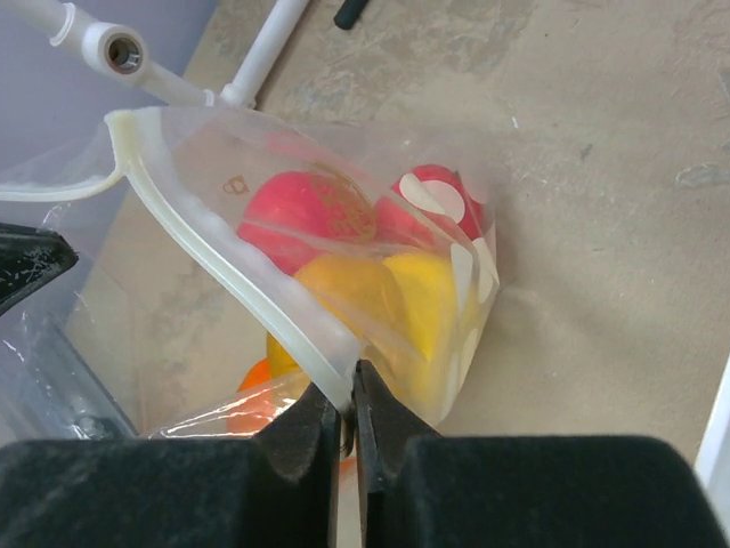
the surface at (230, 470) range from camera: 3 cm
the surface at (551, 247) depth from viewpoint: 30 cm
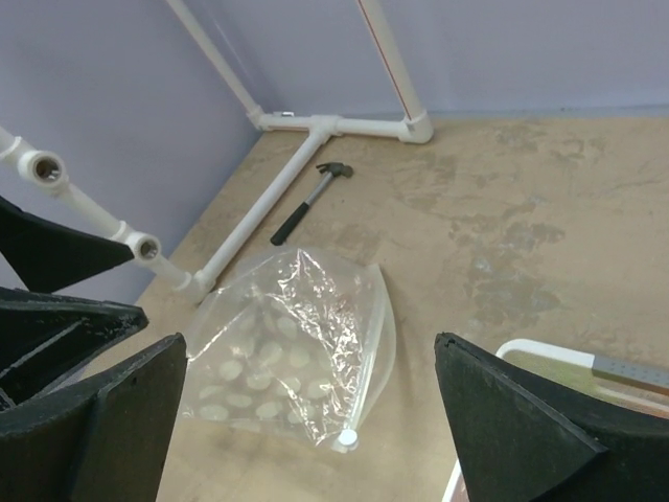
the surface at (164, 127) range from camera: 78 cm
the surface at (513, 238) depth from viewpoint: 52 cm
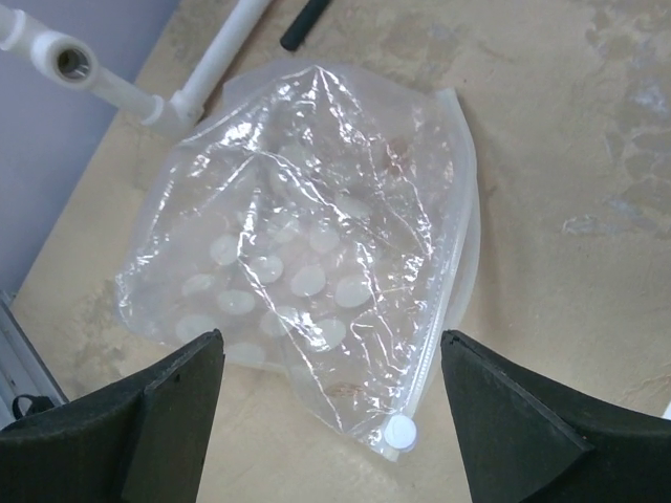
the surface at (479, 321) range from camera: 29 cm
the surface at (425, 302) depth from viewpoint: 24 cm
